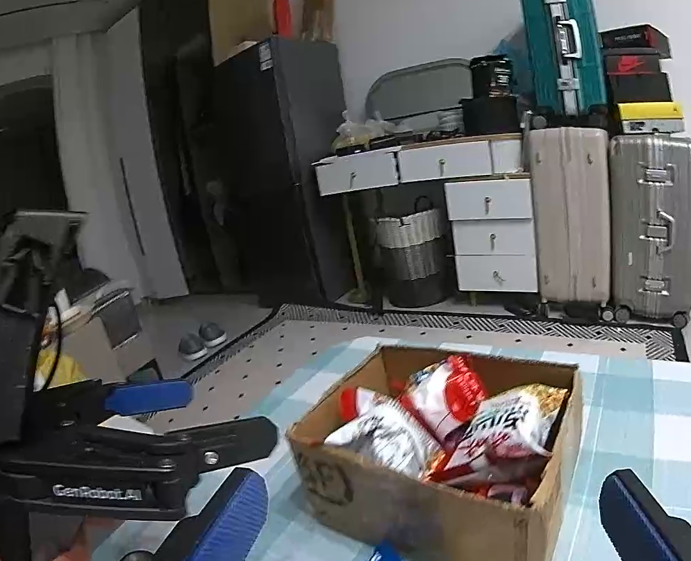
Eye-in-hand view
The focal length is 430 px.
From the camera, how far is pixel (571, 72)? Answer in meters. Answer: approx. 1.31m
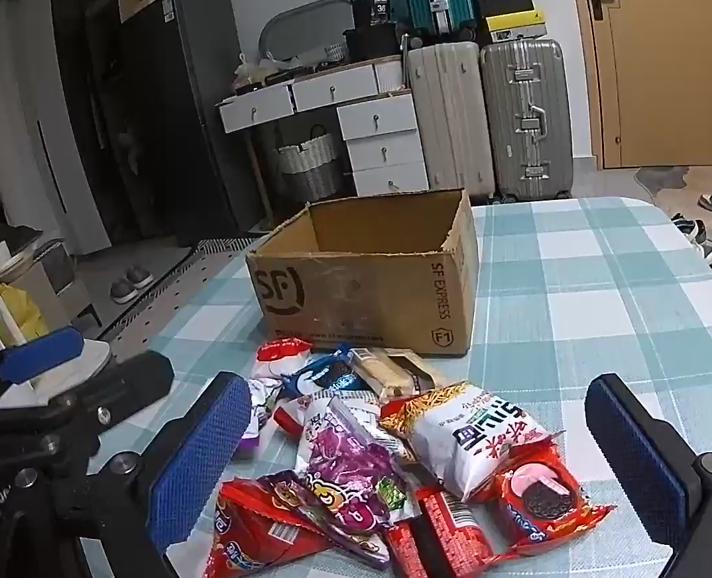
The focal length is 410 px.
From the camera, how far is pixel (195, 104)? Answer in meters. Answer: approx. 1.84m
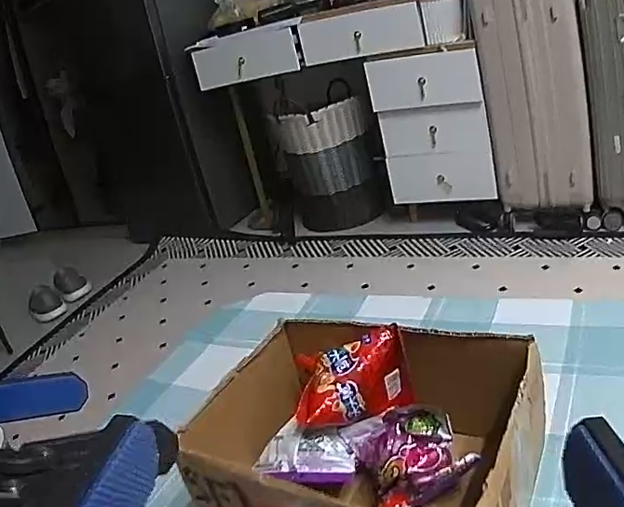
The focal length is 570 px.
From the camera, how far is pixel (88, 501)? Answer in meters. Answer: approx. 0.09m
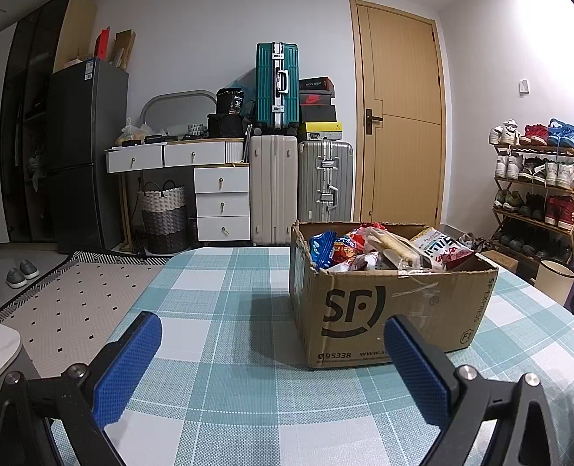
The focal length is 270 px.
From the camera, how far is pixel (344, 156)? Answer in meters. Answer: approx. 1.63m
